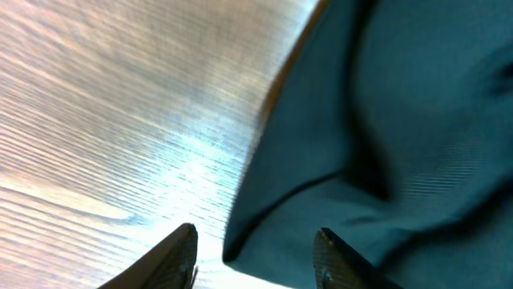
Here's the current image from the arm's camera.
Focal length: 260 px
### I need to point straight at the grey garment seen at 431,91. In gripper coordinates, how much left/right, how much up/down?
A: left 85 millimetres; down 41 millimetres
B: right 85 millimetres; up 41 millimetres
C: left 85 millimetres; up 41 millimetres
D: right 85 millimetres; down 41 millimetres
B

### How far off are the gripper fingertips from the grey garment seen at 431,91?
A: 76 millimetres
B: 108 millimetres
B

